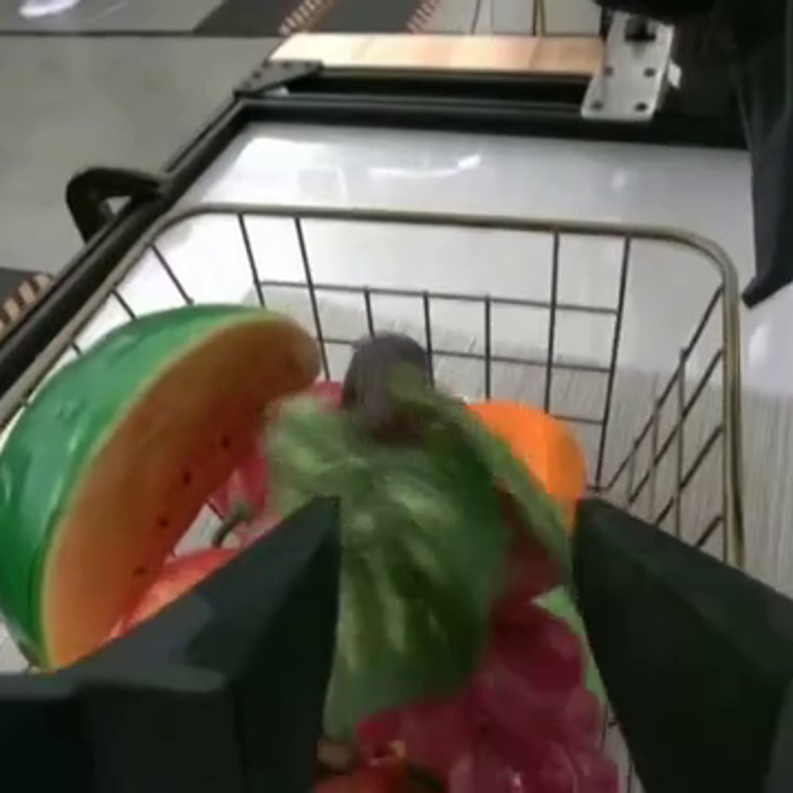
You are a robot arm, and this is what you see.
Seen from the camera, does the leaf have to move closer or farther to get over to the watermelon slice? Farther.
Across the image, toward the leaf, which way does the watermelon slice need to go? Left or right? Right.
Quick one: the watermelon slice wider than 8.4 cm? Nope.
